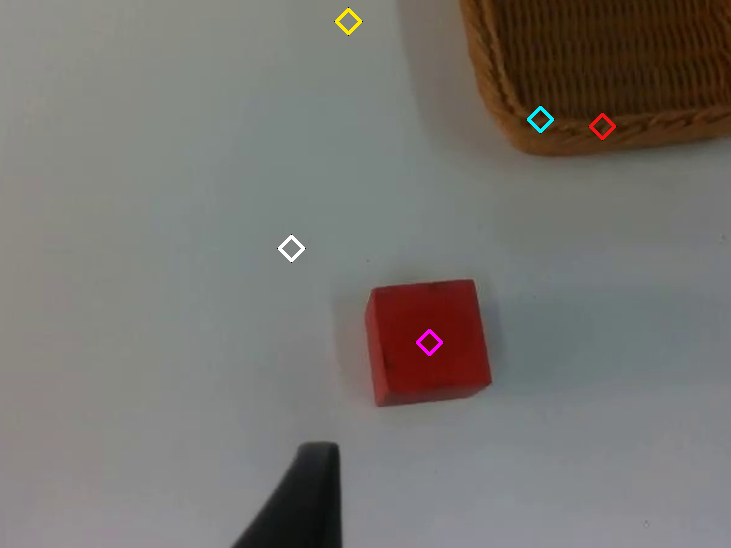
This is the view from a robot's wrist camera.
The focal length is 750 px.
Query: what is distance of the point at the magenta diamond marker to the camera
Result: Its depth is about 33.5 centimetres.
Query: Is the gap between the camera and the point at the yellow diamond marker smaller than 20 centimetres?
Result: No.
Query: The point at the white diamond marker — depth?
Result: That's 39.9 centimetres.
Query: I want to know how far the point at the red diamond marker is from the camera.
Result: The camera is 36.0 centimetres from the point at the red diamond marker.
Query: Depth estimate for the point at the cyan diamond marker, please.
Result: Around 35.9 centimetres.
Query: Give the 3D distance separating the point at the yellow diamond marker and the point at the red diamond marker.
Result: approx 16.9 centimetres
